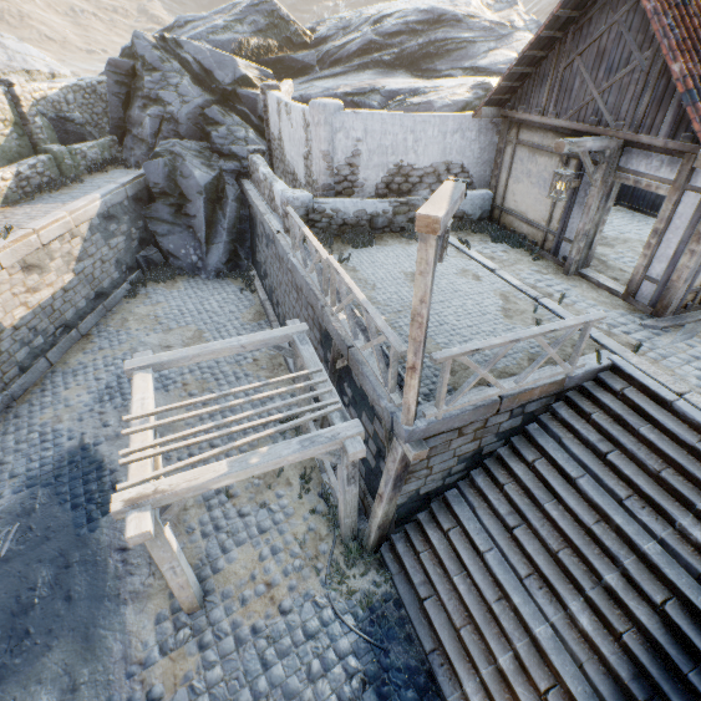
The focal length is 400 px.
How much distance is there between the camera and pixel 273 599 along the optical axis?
22.9 feet

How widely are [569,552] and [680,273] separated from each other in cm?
547

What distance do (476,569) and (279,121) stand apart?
13.8 meters

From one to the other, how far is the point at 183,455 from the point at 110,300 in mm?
7936

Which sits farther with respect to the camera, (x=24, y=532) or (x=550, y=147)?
(x=550, y=147)

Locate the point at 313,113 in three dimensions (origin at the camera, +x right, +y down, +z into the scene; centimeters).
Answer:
(-92, -594, 979)

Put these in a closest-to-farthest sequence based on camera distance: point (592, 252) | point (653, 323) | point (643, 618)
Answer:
point (643, 618) → point (653, 323) → point (592, 252)

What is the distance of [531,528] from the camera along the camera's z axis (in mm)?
6268

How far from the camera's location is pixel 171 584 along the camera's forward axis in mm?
6192

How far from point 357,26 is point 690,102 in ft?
75.1

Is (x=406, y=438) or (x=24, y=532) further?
(x=24, y=532)

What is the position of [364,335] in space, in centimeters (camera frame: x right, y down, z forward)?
(26, -29, 728)

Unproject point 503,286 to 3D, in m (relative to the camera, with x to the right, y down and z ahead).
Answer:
(3.47, -1.45, 8.78)

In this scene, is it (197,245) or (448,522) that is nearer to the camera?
(448,522)

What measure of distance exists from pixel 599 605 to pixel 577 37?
10032mm

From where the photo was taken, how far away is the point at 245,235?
16213mm

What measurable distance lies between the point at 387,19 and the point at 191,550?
1048 inches

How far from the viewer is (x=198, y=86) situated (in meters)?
16.3

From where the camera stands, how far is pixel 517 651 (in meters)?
5.58

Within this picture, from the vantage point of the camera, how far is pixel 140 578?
7295 millimetres

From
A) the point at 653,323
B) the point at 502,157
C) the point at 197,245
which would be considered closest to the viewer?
the point at 653,323

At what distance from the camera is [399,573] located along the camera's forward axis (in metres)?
7.07

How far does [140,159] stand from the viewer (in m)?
16.4
